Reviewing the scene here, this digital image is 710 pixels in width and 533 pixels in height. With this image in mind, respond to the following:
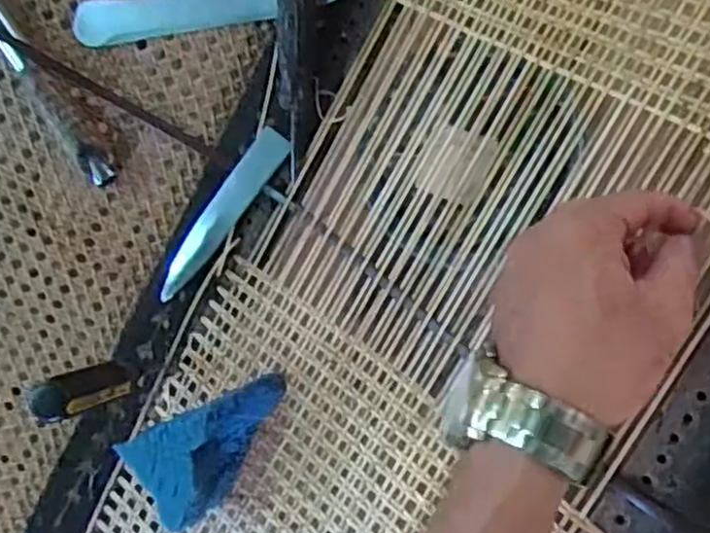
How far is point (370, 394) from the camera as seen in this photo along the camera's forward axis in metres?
0.422

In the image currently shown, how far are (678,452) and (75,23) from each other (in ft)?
1.516

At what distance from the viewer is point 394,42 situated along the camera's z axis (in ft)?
1.457

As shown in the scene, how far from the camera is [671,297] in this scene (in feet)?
0.874

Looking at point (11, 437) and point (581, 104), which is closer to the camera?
point (581, 104)

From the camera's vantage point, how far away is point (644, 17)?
0.358m

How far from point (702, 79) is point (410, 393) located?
0.784ft

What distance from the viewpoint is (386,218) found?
0.435 metres

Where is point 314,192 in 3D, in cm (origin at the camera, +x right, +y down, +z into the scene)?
(-2.5, -5.0, 46.5)

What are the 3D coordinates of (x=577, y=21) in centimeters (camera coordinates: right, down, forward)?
(13.0, -14.2, 38.2)

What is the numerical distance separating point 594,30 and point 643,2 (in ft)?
0.096

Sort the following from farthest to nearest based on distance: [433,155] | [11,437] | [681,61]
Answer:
[11,437], [433,155], [681,61]

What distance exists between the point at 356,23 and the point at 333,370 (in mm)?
228

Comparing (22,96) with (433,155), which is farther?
(22,96)

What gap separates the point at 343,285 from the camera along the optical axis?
44.3 cm

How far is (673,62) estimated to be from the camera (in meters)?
0.343

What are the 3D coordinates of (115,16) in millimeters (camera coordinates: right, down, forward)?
(-158, -167, 484)

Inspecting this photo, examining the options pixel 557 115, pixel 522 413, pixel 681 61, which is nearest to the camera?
pixel 522 413

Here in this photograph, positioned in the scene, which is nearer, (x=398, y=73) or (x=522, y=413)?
(x=522, y=413)

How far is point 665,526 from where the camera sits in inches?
12.91

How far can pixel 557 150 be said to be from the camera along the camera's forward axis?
0.376 m

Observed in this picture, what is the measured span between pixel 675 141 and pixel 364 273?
0.201 metres

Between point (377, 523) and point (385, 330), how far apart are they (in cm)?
11.6
